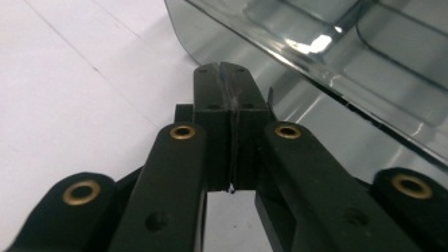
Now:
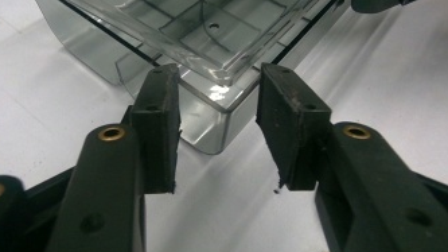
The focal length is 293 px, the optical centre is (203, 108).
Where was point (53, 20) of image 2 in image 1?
[183, 29]
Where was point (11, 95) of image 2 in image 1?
[140, 111]
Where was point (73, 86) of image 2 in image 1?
hidden
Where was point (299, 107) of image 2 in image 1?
on the gripper
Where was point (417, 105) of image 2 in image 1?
out of view
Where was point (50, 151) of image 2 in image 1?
hidden
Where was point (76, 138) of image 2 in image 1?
hidden
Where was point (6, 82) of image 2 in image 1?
[133, 96]
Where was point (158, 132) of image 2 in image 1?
on the gripper
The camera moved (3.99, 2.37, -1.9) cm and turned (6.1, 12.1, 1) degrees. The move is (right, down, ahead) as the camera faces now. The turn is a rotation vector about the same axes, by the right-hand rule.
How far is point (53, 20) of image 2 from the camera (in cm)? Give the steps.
Same point in image 1: (183, 29)
Lens distortion: small
Without the rotation = (183, 29) rotated by (-6.1, -12.1, -1) degrees = (119, 60)
Disparity in x = 119 - 53 = 66 px
Pixels from centre = 119 - 203 = -84 px
Depth = (focal length * move right - pixels from centre * move ahead) / disparity = (293 * 3.99 - (-84) * (-1.9)) / 66 = (1169.07 - 159.6) / 66 = 1009.47 / 66 = 15.3 cm
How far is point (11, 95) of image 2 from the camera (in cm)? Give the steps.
Same point in image 1: (140, 111)
Lens distortion: small
Without the rotation = (140, 111) rotated by (-6.1, -12.1, -1) degrees = (71, 146)
Disparity in x = 71 - 11 = 60 px
Pixels from centre = 71 - 203 = -132 px
Depth = (focal length * move right - pixels from centre * move ahead) / disparity = (293 * 3.99 - (-132) * (-1.9)) / 60 = (1169.07 - 250.8) / 60 = 918.27 / 60 = 15.3 cm
